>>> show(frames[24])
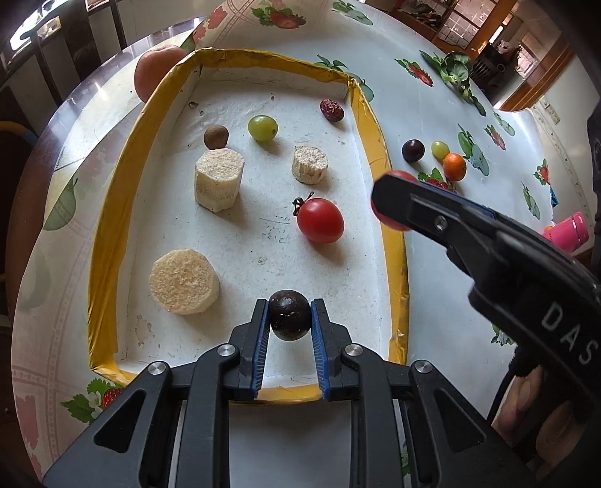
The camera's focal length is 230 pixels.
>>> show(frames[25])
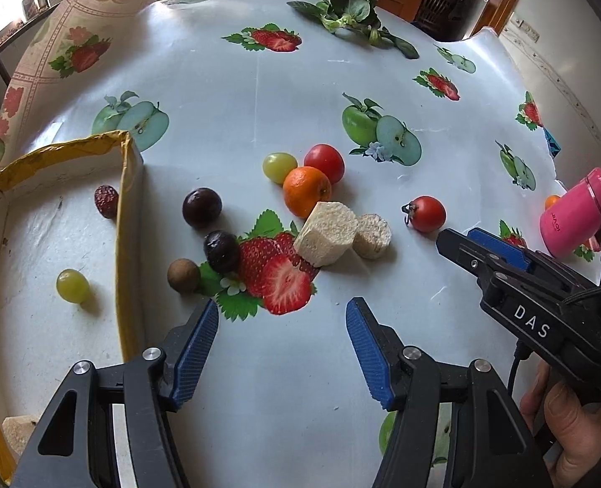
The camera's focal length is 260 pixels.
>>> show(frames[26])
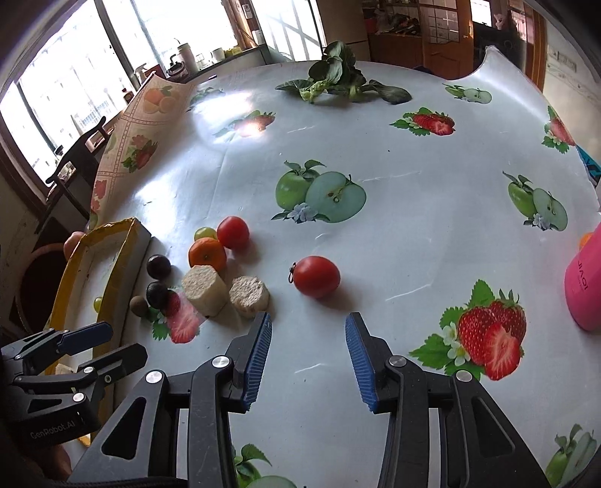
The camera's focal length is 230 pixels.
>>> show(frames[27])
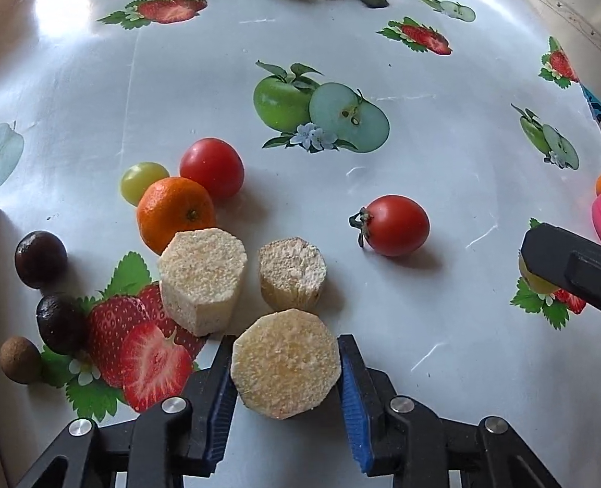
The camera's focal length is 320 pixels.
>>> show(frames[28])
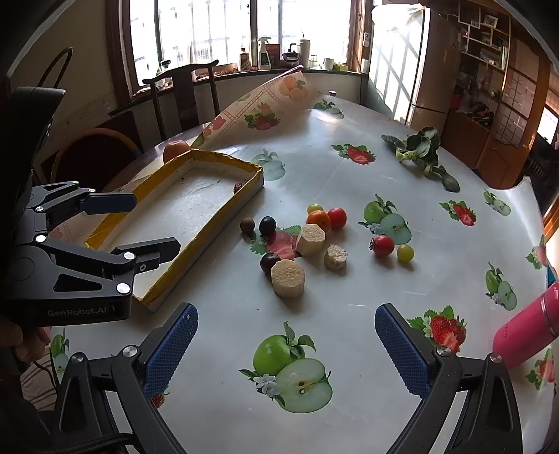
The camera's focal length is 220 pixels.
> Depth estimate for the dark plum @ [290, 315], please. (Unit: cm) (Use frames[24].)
11.1cm.
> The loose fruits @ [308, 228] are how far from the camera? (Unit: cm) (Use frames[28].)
28.5cm.
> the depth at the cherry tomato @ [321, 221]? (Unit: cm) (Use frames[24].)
14.8cm.
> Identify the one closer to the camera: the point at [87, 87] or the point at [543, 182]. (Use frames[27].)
The point at [87, 87].
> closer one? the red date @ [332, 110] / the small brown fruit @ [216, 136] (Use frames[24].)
The small brown fruit.
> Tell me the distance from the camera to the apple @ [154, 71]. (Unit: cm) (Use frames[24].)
15.0cm.
